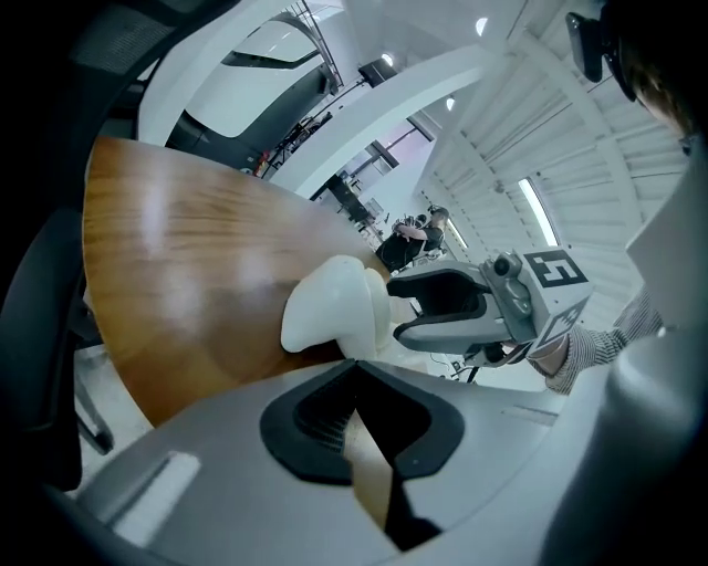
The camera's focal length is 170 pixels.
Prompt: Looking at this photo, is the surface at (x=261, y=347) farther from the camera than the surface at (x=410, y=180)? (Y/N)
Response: N.

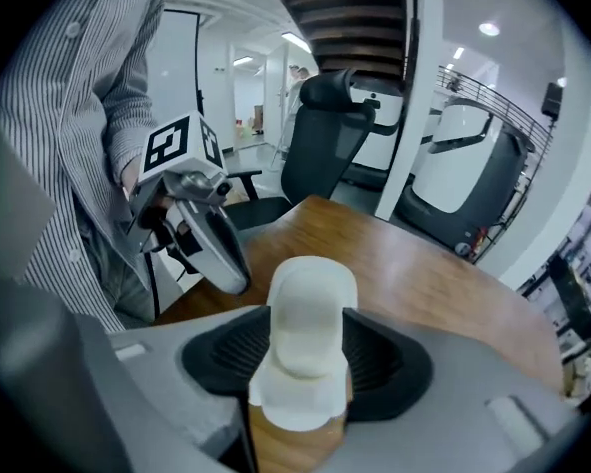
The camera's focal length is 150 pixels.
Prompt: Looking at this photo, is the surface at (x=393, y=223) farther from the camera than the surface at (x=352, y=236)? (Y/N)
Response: Y.

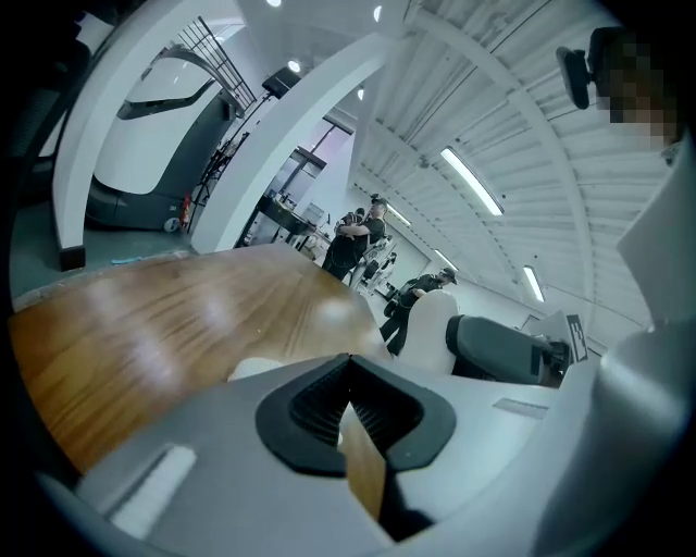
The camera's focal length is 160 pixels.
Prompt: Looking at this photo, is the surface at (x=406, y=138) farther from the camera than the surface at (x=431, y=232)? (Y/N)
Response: N.

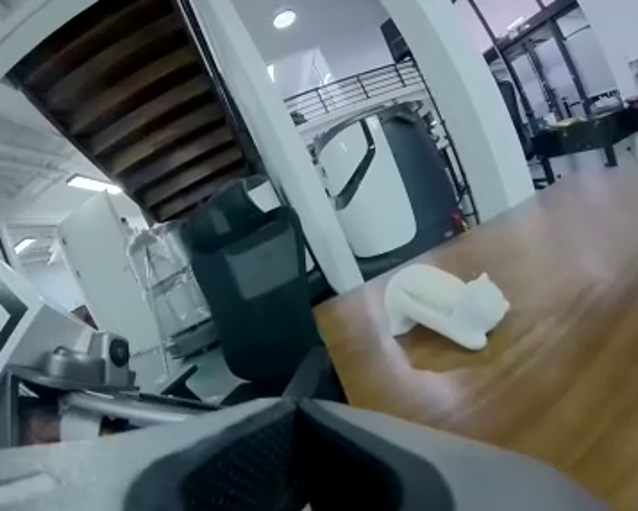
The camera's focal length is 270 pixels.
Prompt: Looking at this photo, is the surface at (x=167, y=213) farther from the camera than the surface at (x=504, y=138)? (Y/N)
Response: Y.

